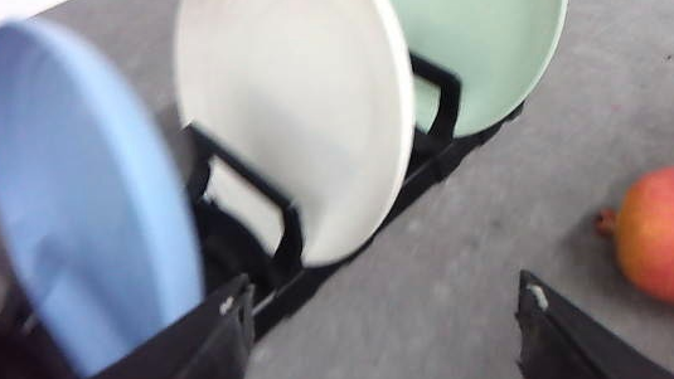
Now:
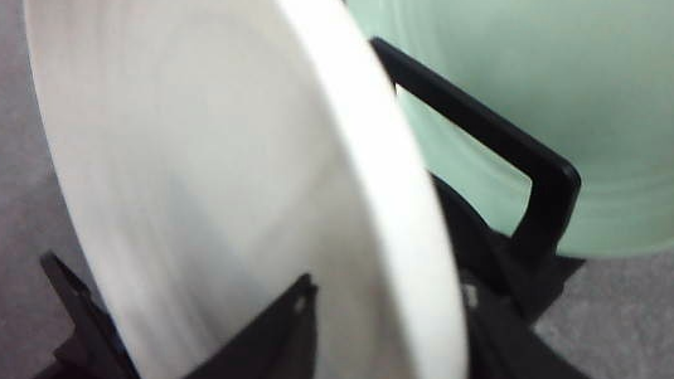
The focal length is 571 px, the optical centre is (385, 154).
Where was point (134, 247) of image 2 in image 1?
[221, 133]
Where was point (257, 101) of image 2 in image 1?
[313, 27]
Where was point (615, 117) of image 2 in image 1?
[479, 60]
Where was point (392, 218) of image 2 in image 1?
[385, 26]
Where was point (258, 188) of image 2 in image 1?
[311, 69]
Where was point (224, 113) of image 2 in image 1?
[293, 38]
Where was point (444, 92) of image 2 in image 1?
hidden
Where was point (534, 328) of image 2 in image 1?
[445, 181]
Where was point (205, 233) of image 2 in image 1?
[275, 107]
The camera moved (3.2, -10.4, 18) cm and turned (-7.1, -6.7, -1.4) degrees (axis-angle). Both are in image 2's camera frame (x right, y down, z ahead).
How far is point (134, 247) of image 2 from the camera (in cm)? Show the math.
In image 1: (221, 133)
Lens distortion: small
With the camera's turn undone = (221, 133) rotated by (7.1, 6.7, 1.4) degrees = (291, 60)
Parallax in y = 60 - 247 = -187 px
Pixels from centre = 60 - 154 = -94 px
Depth = (focal length × move down - pixels from centre × move ahead) / parallax = (571 × (-10.4) - (-94) × 18) / (-187) = (-5938.4 - (-1692)) / (-187) = -4246.4 / (-187) = 22.7 cm
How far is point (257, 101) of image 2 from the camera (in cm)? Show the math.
In image 1: (313, 27)
Lens distortion: small
With the camera's turn undone = (313, 27) rotated by (7.1, 6.7, 1.4) degrees = (383, -50)
Parallax in y = -50 - 101 = -151 px
Pixels from centre = -50 - 154 = -204 px
Depth = (focal length × move down - pixels from centre × move ahead) / parallax = (571 × (-10.4) - (-204) × 18) / (-151) = (-5938.4 - (-3672)) / (-151) = -2266.4 / (-151) = 15.0 cm
